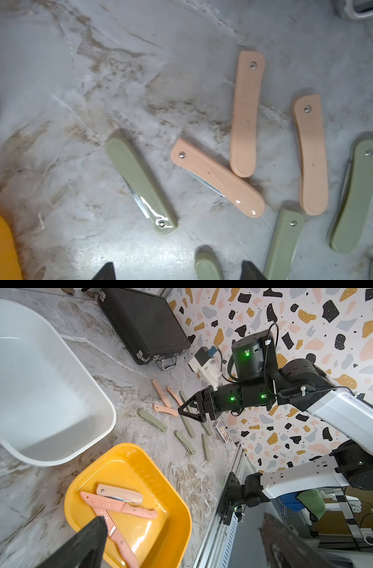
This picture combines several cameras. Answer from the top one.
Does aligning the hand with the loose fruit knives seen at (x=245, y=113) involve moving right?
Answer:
Yes.
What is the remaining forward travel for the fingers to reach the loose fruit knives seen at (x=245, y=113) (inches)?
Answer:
About 4.1 in.
